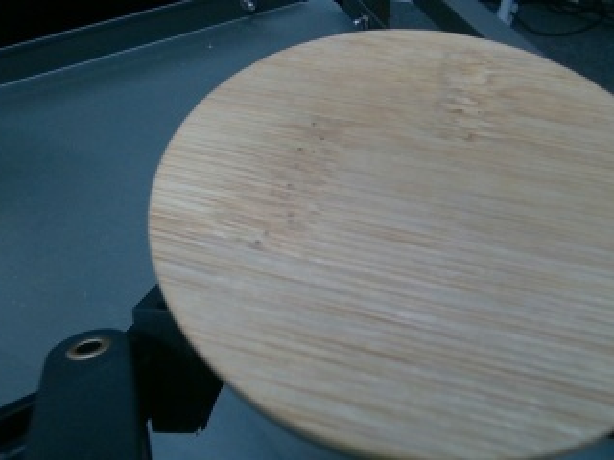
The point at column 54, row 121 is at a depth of 0.244 metres.
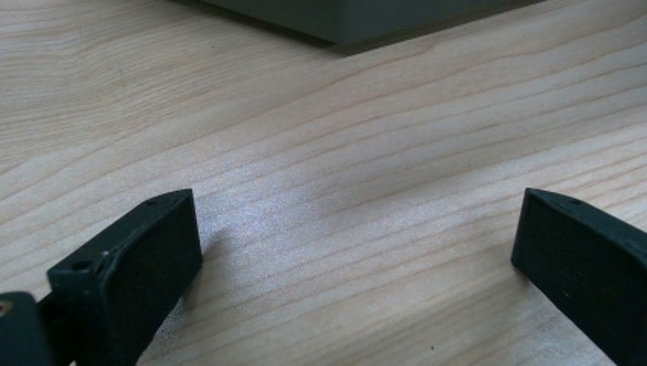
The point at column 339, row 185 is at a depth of 0.137 metres.
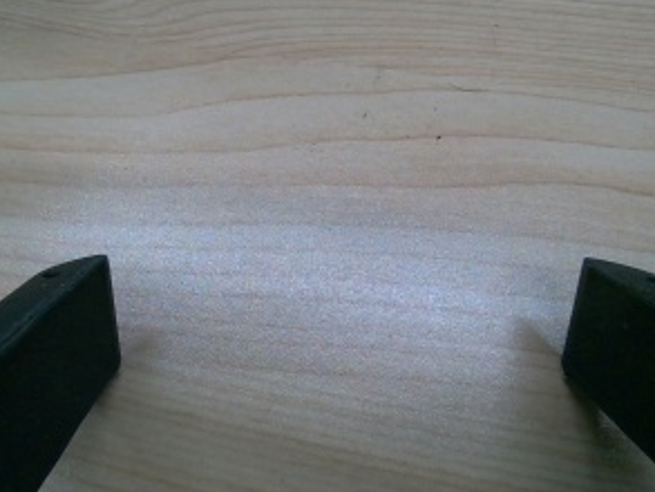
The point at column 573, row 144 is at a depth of 0.163 metres.
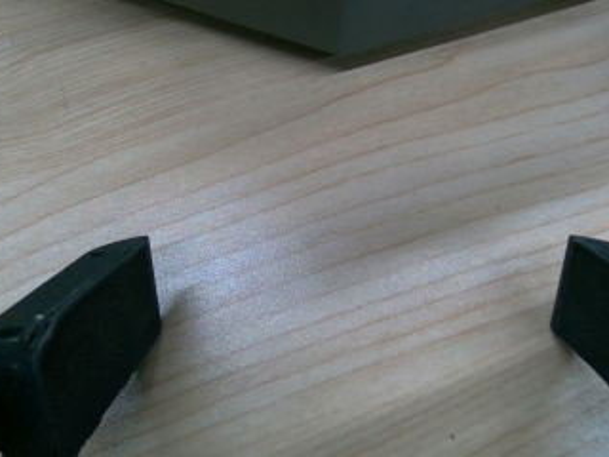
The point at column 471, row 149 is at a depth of 0.147 metres.
